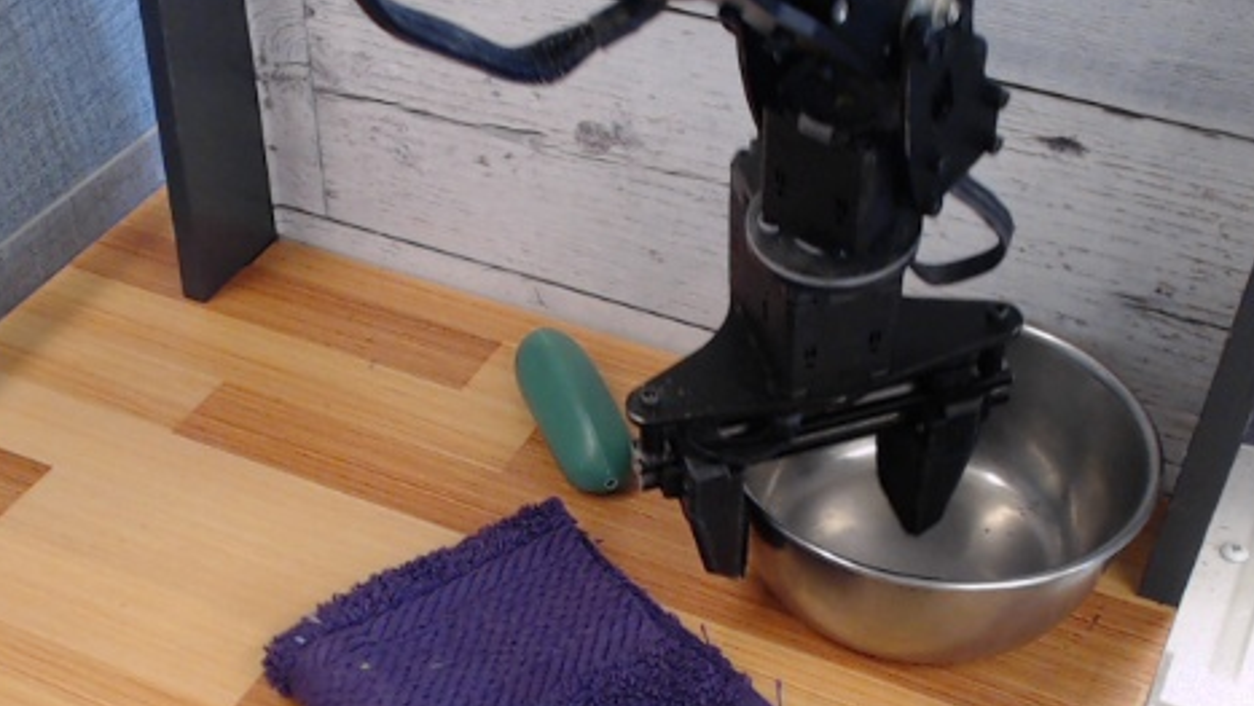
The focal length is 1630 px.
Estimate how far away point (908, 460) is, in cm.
44.4
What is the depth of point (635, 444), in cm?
42.2
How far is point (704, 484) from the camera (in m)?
0.42
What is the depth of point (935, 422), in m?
0.42
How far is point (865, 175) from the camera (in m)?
0.35
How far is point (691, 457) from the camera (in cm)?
41.4
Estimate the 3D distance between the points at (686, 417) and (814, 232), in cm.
6.6
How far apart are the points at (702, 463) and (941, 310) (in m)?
0.07
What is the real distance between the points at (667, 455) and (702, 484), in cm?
1.2
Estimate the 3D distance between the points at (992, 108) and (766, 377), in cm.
8.3
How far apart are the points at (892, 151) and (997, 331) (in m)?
0.08
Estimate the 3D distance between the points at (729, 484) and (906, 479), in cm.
5.9
